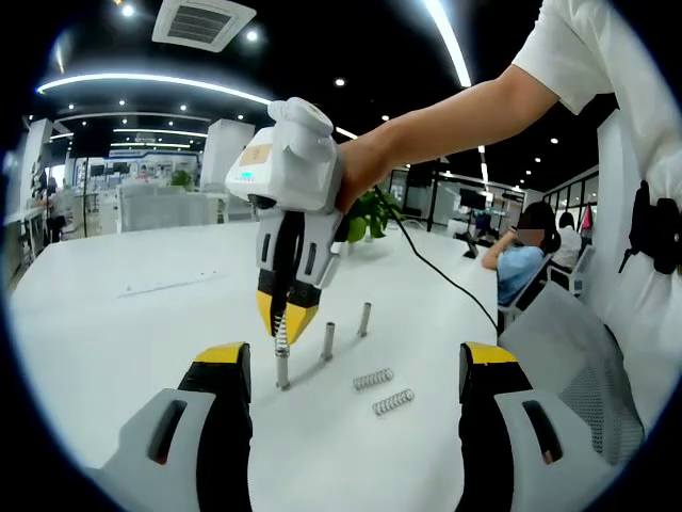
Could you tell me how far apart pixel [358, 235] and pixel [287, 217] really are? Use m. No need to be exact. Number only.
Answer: 0.55
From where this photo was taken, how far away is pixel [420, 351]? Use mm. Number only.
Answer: 328
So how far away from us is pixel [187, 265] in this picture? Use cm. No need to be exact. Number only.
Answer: 48
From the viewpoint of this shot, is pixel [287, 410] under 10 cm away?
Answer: no
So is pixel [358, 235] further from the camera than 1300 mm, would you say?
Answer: no
